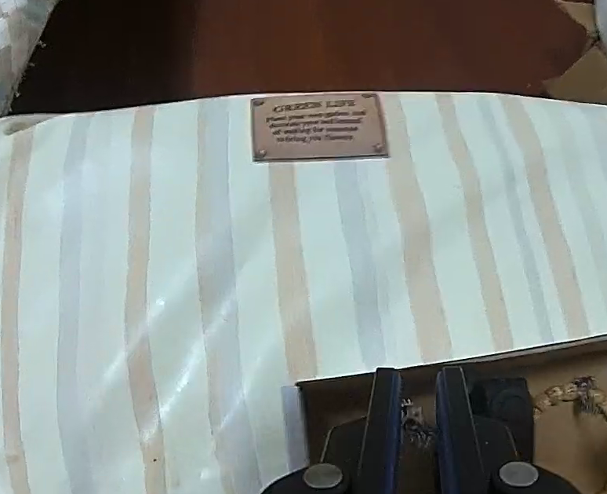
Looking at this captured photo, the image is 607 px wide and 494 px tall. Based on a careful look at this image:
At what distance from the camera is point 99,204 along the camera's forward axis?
249 millimetres

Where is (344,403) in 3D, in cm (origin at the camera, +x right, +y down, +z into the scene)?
(1.7, 7.1, 21.3)

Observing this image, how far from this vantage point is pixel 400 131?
267 millimetres

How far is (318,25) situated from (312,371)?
84.3 centimetres

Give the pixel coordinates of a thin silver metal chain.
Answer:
(420, 426)

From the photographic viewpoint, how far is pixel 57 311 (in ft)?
0.751

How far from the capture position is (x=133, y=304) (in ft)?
0.758

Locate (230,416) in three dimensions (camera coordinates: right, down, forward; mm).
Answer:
(-36, 78, 214)

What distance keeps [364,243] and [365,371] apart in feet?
0.210

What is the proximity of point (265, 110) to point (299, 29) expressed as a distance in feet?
2.348

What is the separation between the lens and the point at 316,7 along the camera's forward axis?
91.8 cm

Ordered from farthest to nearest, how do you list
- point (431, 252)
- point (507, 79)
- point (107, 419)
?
point (507, 79)
point (431, 252)
point (107, 419)

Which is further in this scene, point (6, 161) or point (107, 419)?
point (6, 161)

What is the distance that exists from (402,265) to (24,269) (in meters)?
0.208

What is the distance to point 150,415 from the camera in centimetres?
21.3

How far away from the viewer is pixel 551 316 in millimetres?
231

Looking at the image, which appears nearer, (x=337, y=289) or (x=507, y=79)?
(x=337, y=289)

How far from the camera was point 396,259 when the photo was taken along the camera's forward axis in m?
0.241
